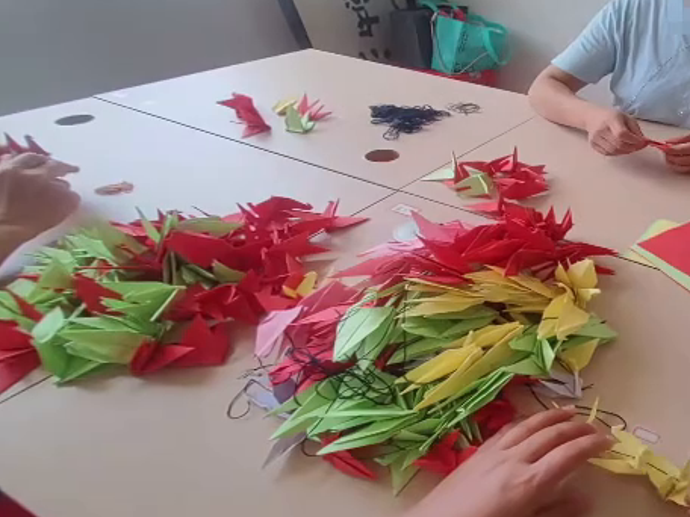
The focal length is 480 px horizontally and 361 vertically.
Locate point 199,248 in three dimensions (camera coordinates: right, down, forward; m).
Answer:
(-0.136, -0.013, 0.597)

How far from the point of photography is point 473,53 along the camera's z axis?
183.5 cm

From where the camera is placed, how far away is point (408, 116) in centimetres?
91.3

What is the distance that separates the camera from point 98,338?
1.726 feet

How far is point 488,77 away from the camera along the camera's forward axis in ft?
6.463

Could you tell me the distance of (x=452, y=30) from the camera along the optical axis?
1.813 meters

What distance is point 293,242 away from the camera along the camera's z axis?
1.967 feet

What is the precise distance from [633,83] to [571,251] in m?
0.593

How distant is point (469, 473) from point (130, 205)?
2.126 ft

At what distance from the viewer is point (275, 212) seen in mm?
676

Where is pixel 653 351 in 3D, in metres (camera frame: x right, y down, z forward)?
(0.282, 0.121, 0.391)

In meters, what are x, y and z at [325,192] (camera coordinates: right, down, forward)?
(-0.021, -0.121, 0.738)

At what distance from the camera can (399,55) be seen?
6.628ft

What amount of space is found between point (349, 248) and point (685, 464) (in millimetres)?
471

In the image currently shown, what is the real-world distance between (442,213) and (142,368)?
373mm

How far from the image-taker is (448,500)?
11.27 inches

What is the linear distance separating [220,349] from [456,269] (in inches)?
9.61
